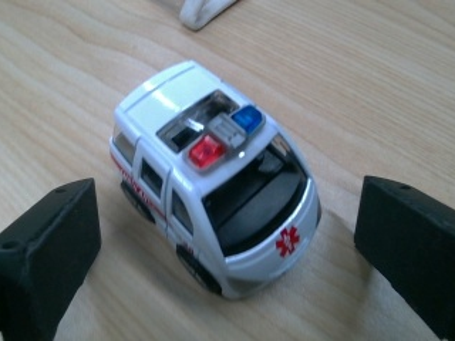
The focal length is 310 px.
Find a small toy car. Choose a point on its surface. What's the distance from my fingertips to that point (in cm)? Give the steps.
Where the fingertips would meet: at (225, 188), depth ≈ 11.2 cm
Small toy car: at (219, 181), depth ≈ 6.8 cm
Ahead = object depth − fingertip depth = 6.8 − 11.2 = -4.4 cm
Right of the fingertips ≈ -0.5 cm
Down from the fingertips ≈ -0.4 cm
Distance = √(ahead² + right² + down²) = √((-4.4)² + (-0.5)² + (-0.4)²) = 4.4 cm
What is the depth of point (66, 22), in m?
0.151
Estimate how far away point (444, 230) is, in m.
0.059
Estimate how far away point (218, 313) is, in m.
0.090
